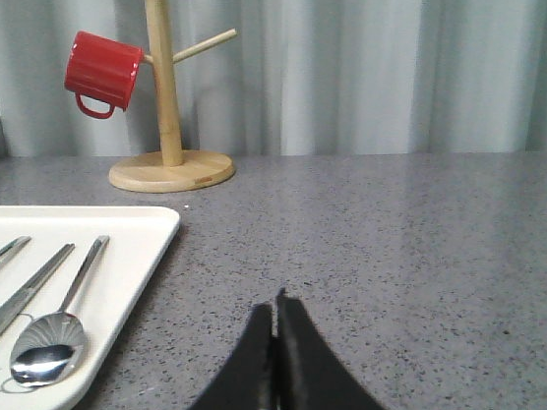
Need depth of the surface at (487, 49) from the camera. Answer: 617 mm.
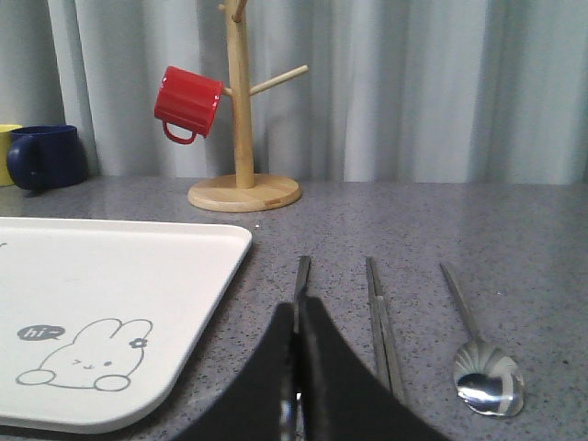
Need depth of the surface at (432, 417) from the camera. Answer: 235 mm.
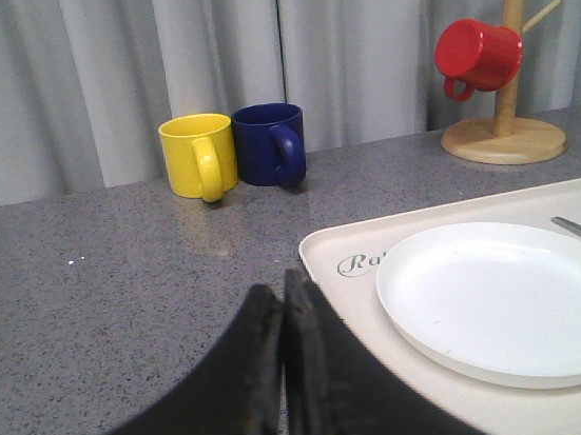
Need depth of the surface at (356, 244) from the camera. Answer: 496 mm.
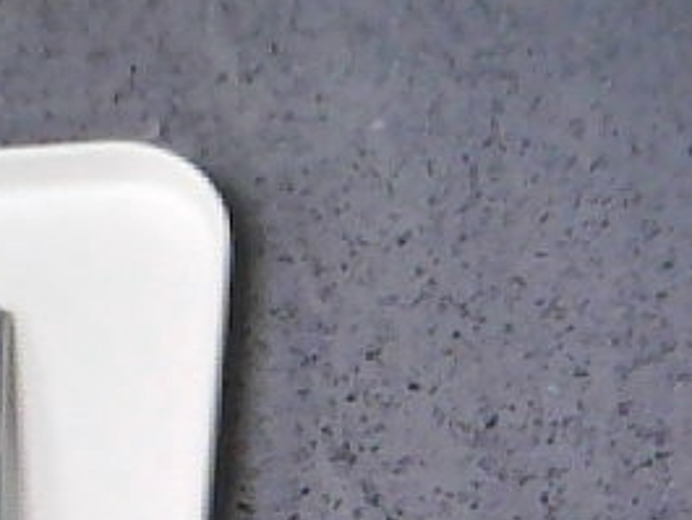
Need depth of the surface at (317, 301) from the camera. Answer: 330 mm.
